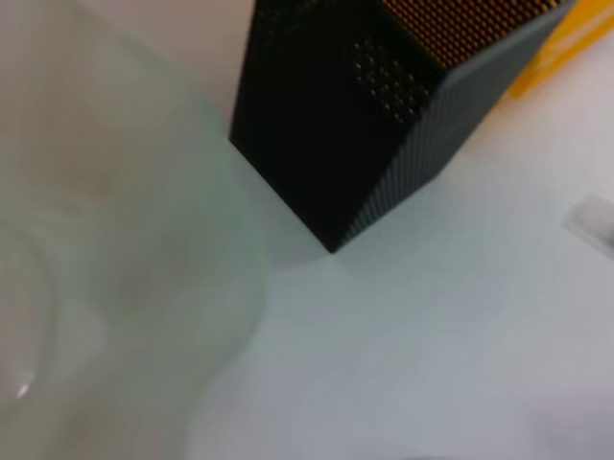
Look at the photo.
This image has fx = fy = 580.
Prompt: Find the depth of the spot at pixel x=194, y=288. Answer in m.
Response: 0.20

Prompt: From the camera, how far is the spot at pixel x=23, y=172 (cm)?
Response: 22

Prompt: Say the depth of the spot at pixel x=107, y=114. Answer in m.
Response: 0.21

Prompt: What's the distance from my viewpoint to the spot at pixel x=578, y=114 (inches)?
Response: 12

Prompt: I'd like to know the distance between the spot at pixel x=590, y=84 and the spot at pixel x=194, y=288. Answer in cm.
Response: 26

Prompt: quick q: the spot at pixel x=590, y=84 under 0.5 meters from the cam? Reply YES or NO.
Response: YES.

